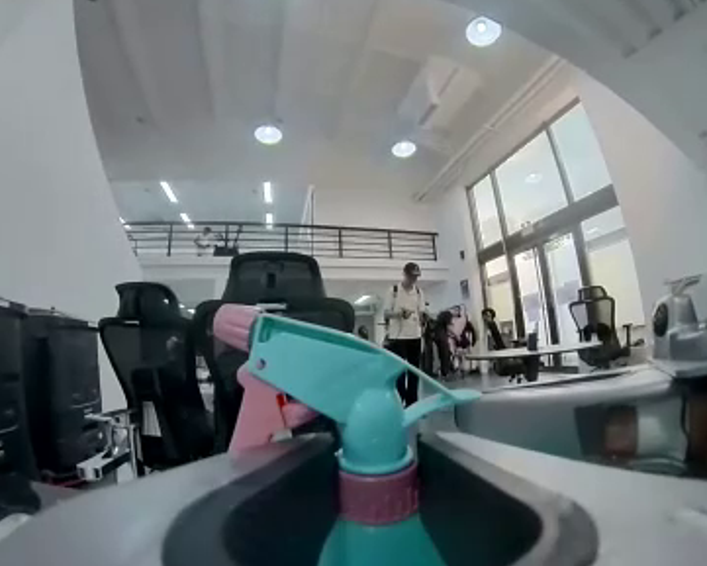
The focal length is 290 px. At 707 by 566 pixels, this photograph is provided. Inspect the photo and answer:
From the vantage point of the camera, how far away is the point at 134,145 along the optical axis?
217.07 inches

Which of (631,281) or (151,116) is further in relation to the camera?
(151,116)

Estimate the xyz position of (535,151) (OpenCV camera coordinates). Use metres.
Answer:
(3.379, -2.490, 4.694)

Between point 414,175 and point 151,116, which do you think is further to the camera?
point 414,175

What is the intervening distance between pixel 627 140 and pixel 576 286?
93.42 inches

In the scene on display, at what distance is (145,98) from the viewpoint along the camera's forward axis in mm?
4633

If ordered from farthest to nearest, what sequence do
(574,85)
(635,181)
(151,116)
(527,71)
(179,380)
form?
(151,116)
(527,71)
(574,85)
(635,181)
(179,380)

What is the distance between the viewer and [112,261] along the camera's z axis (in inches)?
119.14

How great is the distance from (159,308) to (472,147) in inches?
245.31

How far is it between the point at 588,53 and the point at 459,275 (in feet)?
18.64

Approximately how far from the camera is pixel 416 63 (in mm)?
4246

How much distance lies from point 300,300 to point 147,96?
649.7 centimetres

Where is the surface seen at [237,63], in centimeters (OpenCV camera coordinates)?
(-210.8, -391.0, 443.0)

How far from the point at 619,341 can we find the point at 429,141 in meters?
5.24

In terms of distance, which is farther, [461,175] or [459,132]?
[461,175]

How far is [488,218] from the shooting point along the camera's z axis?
6.07m

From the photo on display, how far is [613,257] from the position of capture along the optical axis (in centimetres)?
339.7

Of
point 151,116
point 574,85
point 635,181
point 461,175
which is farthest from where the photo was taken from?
point 461,175

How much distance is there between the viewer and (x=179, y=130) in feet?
18.08

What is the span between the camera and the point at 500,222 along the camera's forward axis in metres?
5.70

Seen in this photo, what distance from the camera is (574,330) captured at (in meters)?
4.08

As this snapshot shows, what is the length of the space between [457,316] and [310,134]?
16.469ft

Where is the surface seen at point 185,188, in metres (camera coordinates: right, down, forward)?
(-4.218, -2.343, 6.723)
